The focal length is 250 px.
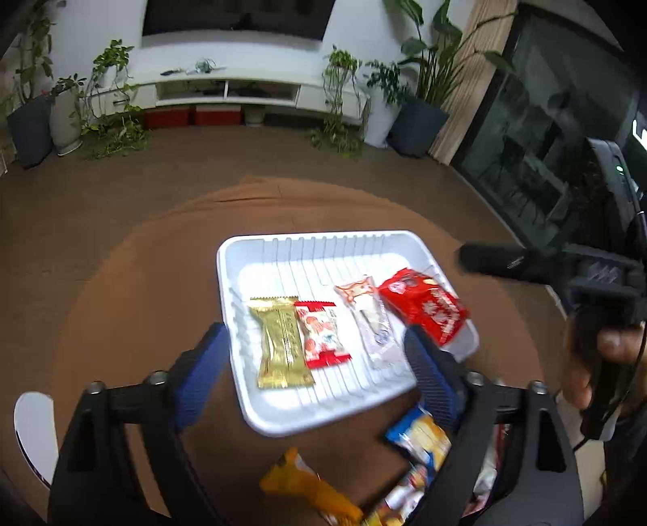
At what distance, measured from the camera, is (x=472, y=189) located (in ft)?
6.888

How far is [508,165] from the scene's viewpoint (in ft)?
6.016

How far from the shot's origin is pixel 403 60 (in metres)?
1.452

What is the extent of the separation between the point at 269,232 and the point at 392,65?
1963mm

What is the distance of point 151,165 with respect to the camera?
3.532 feet

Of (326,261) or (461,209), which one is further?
(461,209)

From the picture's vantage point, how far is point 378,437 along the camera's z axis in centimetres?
19.5

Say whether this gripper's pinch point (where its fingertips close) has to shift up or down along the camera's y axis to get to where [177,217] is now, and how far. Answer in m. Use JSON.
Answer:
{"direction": "up", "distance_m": 0.091}

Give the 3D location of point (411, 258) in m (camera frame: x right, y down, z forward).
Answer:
(0.140, -0.003, 0.343)

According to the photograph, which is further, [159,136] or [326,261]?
[159,136]

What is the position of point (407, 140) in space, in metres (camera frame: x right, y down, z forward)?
(0.783, -1.000, 1.821)

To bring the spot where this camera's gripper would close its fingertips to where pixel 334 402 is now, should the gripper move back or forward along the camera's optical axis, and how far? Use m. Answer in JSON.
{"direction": "forward", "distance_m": 0.066}

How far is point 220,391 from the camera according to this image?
0.188 metres

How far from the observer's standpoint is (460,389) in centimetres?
6.2

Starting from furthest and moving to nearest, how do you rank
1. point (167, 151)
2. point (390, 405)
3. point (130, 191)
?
point (167, 151), point (130, 191), point (390, 405)

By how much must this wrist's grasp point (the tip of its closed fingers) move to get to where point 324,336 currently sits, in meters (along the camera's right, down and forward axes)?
(0.011, 0.043, 0.117)

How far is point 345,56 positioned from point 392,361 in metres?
1.828

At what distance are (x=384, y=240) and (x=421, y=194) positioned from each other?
148.7 centimetres

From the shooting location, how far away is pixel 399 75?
1571mm

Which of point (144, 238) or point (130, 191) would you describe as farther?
point (130, 191)

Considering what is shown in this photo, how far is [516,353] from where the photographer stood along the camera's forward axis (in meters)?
0.304

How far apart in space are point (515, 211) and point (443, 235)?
7.747 ft

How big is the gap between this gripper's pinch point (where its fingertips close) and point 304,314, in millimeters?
126

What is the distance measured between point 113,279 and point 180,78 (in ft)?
4.888

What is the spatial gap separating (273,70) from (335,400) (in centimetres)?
189.5

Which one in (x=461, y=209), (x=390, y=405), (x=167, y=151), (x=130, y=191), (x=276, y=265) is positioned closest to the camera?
(x=390, y=405)

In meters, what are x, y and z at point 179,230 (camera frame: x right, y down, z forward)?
(-0.169, -0.037, 0.281)
